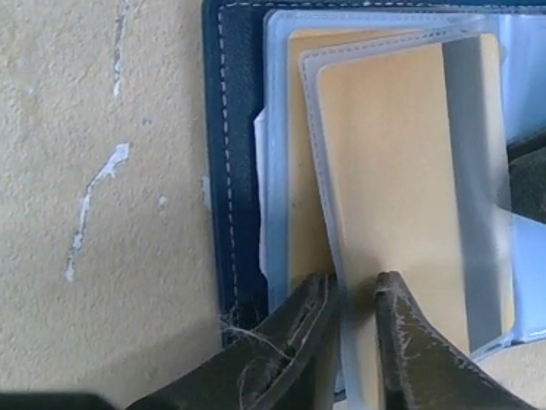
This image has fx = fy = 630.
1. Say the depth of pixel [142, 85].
137 millimeters.
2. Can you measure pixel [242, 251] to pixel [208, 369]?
60 millimeters.
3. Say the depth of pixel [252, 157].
146 millimeters.
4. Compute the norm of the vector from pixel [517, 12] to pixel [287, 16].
67 millimeters.
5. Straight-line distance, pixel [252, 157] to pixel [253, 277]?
28 millimeters.
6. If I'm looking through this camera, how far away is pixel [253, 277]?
151 millimeters.
